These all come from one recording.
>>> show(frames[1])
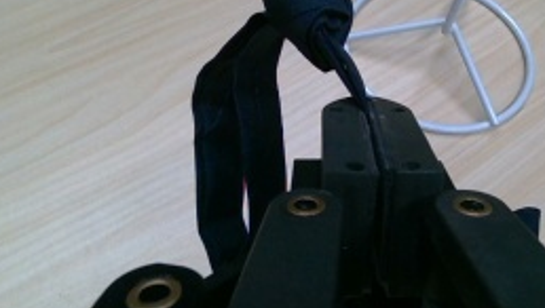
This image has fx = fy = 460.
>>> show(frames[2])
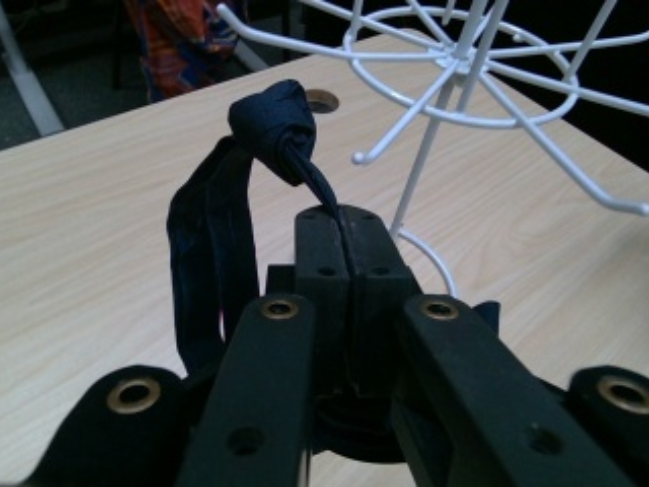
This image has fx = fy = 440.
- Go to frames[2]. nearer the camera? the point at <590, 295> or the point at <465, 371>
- The nearer one is the point at <465, 371>.
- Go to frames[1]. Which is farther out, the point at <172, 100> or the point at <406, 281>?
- The point at <172, 100>, I'd say.
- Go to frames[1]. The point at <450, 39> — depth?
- Estimated at 0.315 m.
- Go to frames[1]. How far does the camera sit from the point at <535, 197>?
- 0.261 m or so.
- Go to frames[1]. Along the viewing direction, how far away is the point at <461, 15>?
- It's about 0.326 m away.
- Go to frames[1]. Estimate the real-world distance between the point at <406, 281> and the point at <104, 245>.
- Around 0.205 m, point to point.
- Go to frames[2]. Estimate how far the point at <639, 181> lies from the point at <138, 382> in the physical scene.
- Just about 0.586 m.
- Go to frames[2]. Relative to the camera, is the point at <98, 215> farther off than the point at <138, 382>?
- Yes
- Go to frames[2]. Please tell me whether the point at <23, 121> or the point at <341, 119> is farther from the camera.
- My answer is the point at <23, 121>.
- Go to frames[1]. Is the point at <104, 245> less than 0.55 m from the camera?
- Yes
